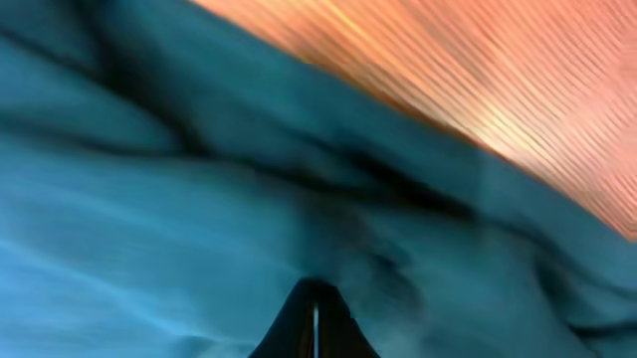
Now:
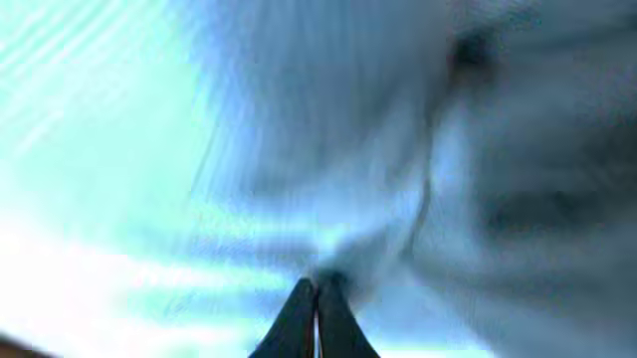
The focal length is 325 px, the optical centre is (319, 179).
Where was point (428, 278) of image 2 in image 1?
out of view
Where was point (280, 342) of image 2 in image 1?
on the gripper
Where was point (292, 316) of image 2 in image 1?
on the gripper
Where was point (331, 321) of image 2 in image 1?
on the gripper
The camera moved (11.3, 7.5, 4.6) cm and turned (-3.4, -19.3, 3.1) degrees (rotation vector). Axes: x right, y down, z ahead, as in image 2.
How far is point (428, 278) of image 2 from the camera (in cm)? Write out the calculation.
Same point in image 1: out of view, so can't triangulate
Depth: about 14.0 cm
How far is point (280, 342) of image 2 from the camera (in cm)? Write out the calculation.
Same point in image 1: it moves with the camera, so can't triangulate
Depth: about 5.9 cm
